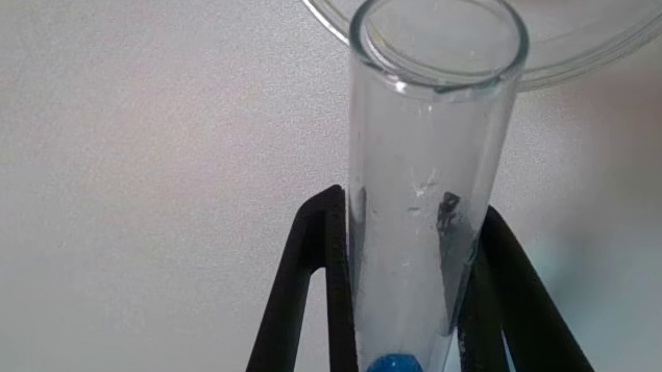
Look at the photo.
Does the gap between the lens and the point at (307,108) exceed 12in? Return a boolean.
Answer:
False
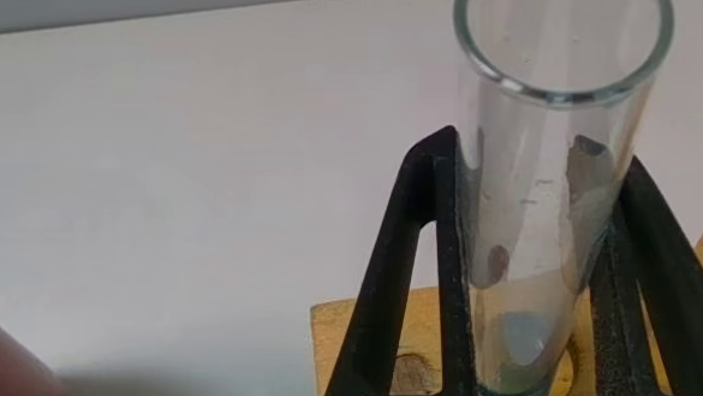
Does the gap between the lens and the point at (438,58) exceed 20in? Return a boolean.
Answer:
False
